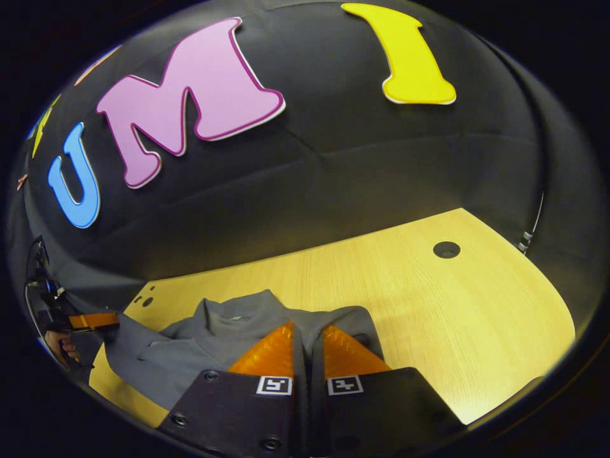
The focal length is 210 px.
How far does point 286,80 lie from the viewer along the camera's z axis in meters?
0.222

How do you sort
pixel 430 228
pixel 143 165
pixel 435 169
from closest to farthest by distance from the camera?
pixel 143 165
pixel 435 169
pixel 430 228

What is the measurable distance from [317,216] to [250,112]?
0.251 metres

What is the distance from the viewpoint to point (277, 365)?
0.263 feet

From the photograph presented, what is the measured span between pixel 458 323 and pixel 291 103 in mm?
421

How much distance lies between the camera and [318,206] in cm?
38.4

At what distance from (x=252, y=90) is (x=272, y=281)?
403mm

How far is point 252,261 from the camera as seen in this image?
496 mm

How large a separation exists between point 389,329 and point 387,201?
27.4cm

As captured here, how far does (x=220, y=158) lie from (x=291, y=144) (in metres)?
0.119

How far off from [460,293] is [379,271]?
15.6cm

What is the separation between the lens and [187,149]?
0.915ft

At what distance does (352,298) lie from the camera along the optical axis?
309mm

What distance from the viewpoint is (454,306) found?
0.212 metres

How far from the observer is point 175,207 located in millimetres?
357

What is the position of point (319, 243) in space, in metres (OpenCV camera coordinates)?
(0.034, 0.038, 0.460)

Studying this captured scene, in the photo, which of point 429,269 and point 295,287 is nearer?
point 429,269

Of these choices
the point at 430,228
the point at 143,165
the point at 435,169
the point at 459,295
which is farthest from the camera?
the point at 430,228

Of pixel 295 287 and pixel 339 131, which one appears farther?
pixel 295 287

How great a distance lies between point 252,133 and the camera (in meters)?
0.276

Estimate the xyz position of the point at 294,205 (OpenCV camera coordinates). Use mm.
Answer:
(-20, -49, 379)

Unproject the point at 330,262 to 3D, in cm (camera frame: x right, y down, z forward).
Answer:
(5.3, 7.8, 41.3)

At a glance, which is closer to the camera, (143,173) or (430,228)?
(143,173)
